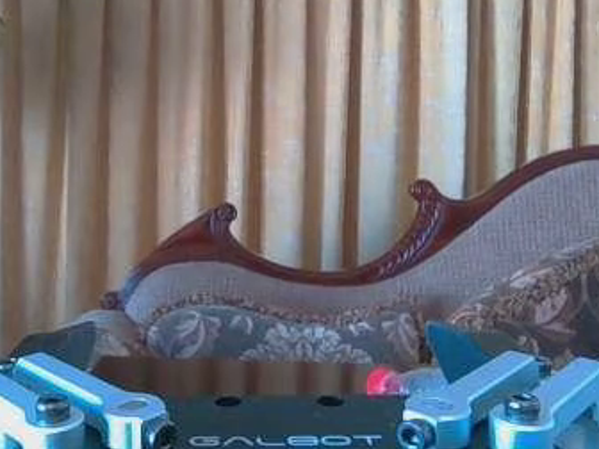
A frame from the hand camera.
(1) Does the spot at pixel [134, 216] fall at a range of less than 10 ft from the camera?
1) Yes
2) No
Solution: 1
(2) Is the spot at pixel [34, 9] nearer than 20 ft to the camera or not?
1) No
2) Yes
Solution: 2
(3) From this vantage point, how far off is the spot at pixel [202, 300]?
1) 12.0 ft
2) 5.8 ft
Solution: 2
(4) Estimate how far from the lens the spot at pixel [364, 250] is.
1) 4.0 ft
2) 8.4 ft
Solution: 2
